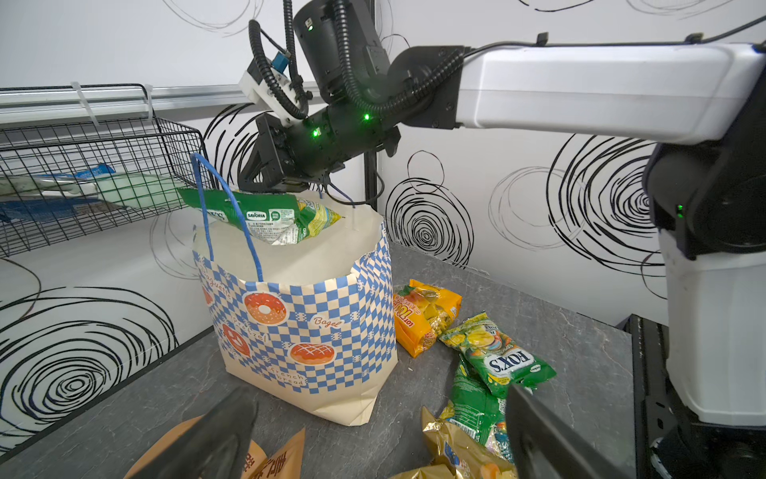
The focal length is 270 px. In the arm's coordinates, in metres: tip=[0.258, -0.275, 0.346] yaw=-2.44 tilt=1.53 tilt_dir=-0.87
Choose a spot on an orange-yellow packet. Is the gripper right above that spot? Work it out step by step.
Orange-yellow packet: pixel (427, 306)
Where the gripper would land: below the picture
Offset right in the picture ≈ 0.094 m
Offset up in the picture ≈ 0.346 m
Picture right, in the arm's axes = (cos(yaw), sin(yaw)) = (cos(-2.44), sin(-2.44)) = (-0.764, -0.645)
Picture up, in the arm's axes = (-sin(yaw), cos(yaw)) = (0.645, -0.764)
Move = offset right · picture right + offset up · picture up = 0.094 · (-0.764, -0.645) + 0.346 · (0.645, -0.764) = (0.151, -0.325) m
New position = tip + move = (0.258, -0.275) + (0.151, -0.325) = (0.409, -0.600) m
Length of the move = √(0.151² + (-0.325)²) = 0.358 m
Lined up (within 0.02 m)? 0.358 ≥ 0.02, so no
